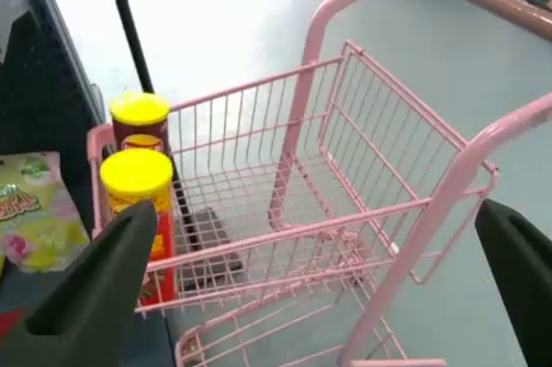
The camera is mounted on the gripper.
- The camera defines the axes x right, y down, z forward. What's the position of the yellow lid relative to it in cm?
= (-16.9, -14.6, 49.6)
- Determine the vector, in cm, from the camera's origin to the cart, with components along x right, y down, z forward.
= (4.5, 35.6, 108.6)
